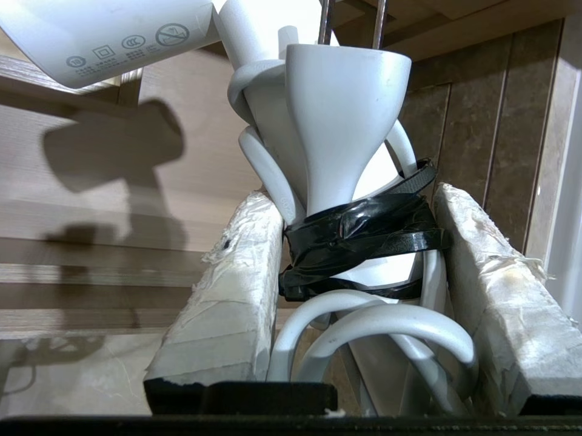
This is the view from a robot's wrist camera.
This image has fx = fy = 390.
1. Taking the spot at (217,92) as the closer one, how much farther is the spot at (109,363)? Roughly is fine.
It's 19 centimeters farther away.
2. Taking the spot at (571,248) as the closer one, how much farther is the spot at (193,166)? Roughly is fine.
It's 13 centimeters farther away.
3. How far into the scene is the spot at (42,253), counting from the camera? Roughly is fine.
The camera is 42 centimeters from the spot at (42,253).
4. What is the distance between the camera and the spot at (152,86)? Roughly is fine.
It's about 47 centimeters away.
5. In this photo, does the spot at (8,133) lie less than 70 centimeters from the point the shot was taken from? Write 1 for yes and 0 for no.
1
